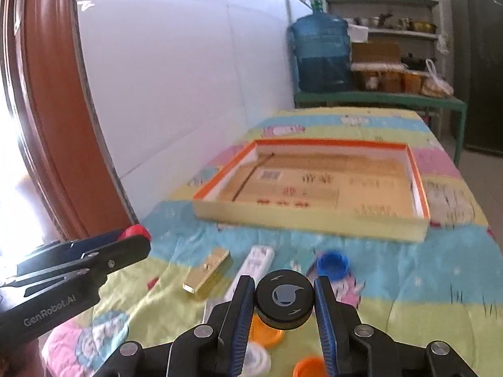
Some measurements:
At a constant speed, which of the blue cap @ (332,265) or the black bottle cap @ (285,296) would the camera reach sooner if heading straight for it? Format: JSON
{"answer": "the black bottle cap"}
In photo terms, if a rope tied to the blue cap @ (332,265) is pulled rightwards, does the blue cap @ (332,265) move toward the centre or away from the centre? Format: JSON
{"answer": "away from the centre"}
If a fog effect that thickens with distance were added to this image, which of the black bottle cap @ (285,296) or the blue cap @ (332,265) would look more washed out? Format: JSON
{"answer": "the blue cap"}
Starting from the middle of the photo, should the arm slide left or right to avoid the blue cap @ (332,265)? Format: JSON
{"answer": "left"}
